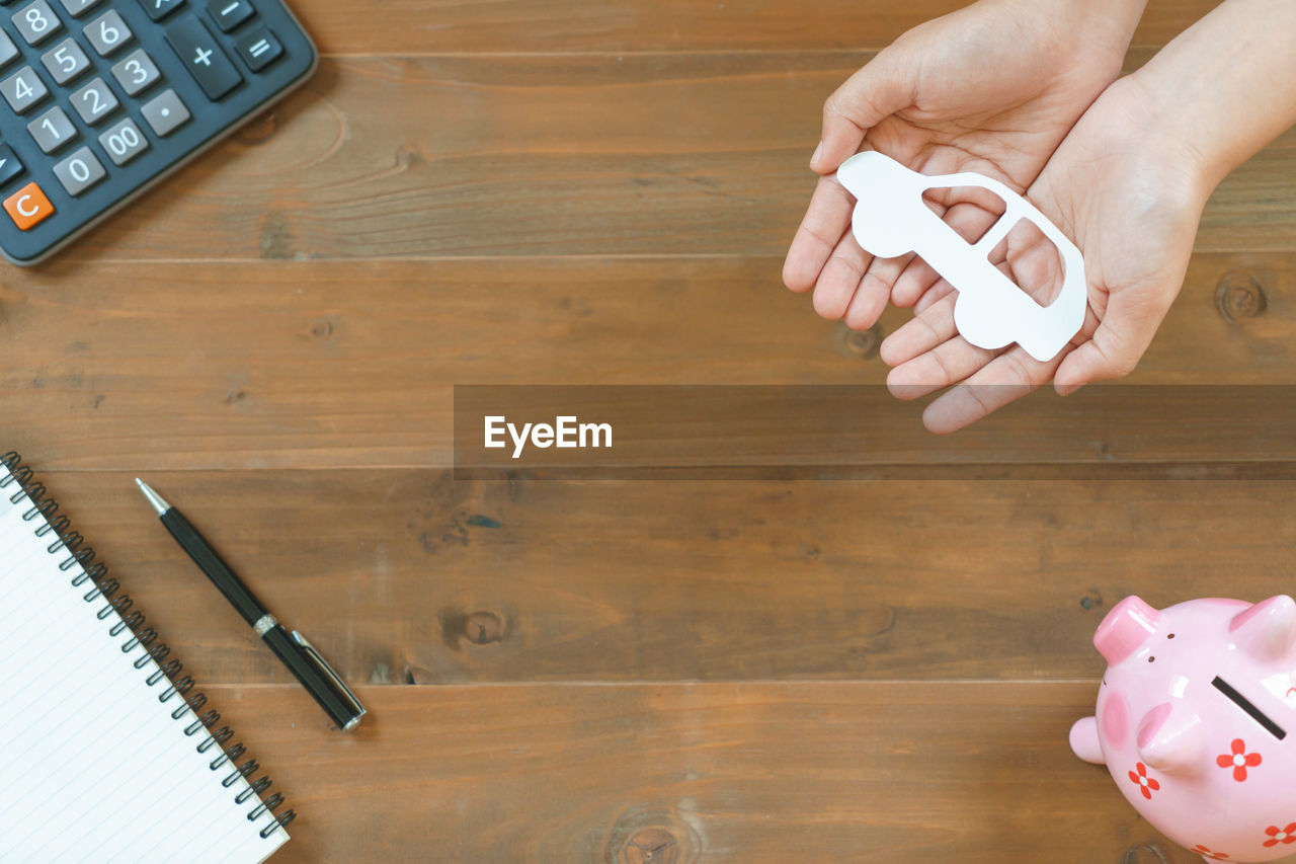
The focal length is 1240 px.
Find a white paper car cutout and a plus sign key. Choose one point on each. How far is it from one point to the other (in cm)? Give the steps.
White paper car cutout: at (964, 259), depth ≈ 51.8 cm
Plus sign key: at (203, 57), depth ≈ 51.8 cm
Difference in the image plane ≈ 33.0 cm
Depth difference = 51.8 − 51.8 = 0.0 cm
Straight-line distance = √(difference in the image plane² + depth difference²) = √(33.0² + 0.0²) = 33.0 cm
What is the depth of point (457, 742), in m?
0.498
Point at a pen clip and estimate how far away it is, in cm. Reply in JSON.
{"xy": [332, 679], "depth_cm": 49.8}
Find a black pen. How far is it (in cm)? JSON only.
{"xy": [264, 620], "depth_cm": 49.4}
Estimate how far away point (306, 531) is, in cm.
51.0
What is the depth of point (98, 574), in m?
0.496
